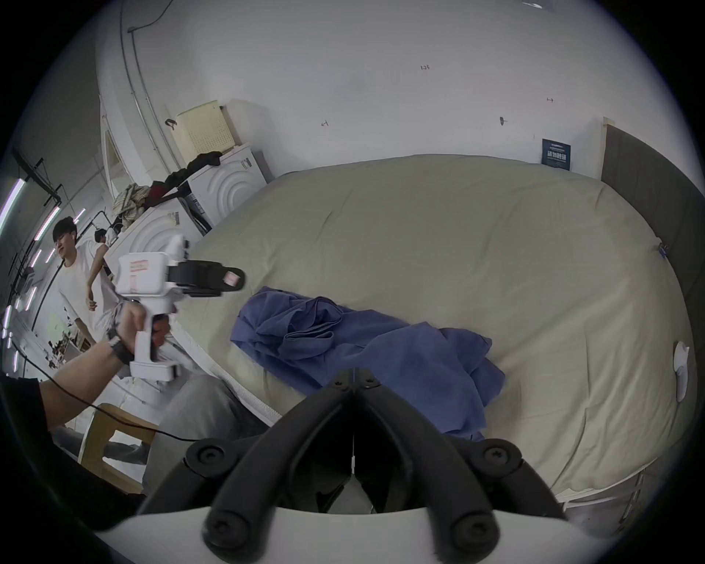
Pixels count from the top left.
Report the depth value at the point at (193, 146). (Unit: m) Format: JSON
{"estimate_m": 0.967}
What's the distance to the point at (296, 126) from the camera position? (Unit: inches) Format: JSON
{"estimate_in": 42.7}
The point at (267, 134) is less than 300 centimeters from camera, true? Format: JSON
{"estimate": true}
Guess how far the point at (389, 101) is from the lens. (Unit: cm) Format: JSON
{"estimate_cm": 79.4}
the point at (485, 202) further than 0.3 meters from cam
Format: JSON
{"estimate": true}
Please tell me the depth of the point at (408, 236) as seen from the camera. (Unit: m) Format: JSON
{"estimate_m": 0.445}
